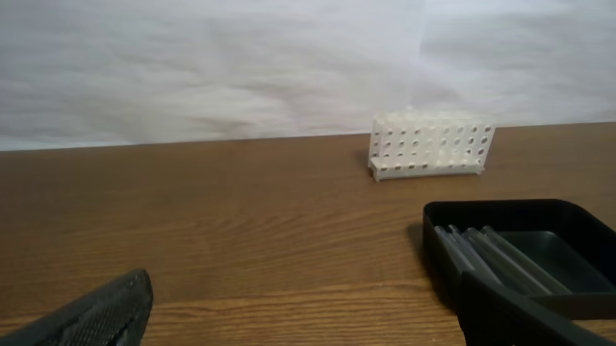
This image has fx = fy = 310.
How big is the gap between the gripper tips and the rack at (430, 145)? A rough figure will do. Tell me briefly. About 425 mm straight-line.
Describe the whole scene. A brown wood-grain table stands in front of a plain white backdrop. A white rack with holes sits toward the back, and a black bin holding several long, thin, greyish pieces is at the right. Dark gripper fingers show at the bottom left and bottom right, and the left part of the table is clear.
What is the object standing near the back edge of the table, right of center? It is a white rack with rows of holes in it.
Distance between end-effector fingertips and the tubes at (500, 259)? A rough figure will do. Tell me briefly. 327 mm, roughly.
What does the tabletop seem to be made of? Brown wood, or a wood-look surface.
